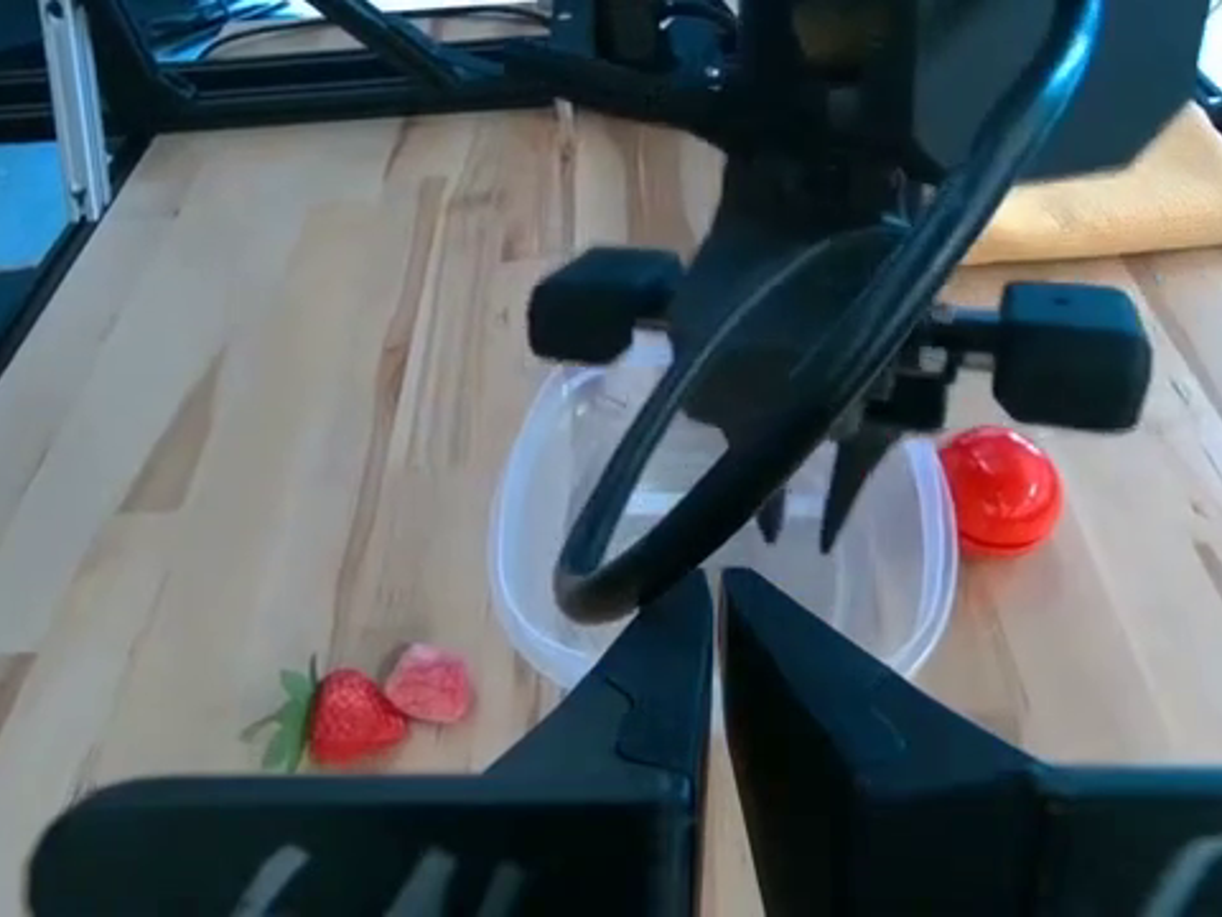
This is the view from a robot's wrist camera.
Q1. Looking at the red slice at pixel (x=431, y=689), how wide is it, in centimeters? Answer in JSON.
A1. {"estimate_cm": 3.2}

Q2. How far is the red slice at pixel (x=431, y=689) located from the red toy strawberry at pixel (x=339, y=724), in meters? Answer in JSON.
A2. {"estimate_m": 0.034}

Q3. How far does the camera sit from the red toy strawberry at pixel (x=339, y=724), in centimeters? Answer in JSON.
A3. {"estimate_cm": 29.6}

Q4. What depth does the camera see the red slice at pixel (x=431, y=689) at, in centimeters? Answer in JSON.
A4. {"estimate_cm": 31.1}

